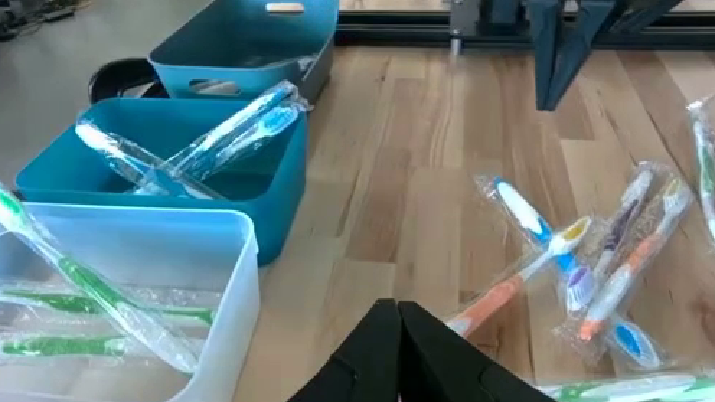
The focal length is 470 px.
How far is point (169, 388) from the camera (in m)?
0.27
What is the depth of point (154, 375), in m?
0.28
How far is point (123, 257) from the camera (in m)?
0.32
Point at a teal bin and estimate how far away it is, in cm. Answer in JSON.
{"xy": [258, 29], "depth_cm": 56.2}
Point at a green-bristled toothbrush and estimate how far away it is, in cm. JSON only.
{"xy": [134, 322], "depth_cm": 26.7}
